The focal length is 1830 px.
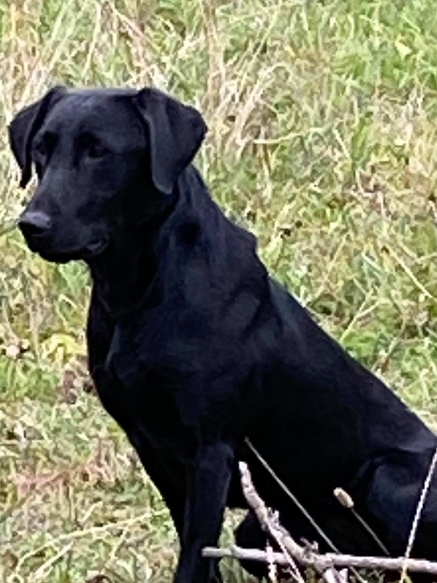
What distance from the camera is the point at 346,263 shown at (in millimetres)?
5841

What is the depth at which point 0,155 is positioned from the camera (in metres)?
6.27

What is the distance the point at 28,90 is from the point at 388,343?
1.77 metres

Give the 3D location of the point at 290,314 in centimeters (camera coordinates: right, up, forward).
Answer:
(15, -5, 377)

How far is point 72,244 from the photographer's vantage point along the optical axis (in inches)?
132

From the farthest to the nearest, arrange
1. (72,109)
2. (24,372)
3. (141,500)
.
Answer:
1. (24,372)
2. (141,500)
3. (72,109)

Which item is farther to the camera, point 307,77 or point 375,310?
point 307,77

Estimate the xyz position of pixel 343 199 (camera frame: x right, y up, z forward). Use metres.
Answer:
(0.43, 0.31, 6.25)

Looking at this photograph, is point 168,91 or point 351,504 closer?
point 351,504

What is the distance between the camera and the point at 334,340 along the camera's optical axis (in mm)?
3973

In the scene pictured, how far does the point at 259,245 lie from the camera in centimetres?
595

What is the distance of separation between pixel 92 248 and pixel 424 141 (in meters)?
3.11

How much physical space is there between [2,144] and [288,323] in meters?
2.77

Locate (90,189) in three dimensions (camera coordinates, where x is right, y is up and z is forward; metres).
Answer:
(-0.24, 0.19, 3.37)

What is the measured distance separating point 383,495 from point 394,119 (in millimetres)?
2933

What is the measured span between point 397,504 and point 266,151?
9.24 ft

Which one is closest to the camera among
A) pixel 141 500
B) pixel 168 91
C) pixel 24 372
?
pixel 141 500

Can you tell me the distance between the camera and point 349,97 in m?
6.69

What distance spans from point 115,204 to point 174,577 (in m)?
0.76

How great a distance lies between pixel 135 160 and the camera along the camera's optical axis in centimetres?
344

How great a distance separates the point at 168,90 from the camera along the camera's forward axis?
653cm

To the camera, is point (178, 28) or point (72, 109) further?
point (178, 28)

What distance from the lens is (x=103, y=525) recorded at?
4290 mm
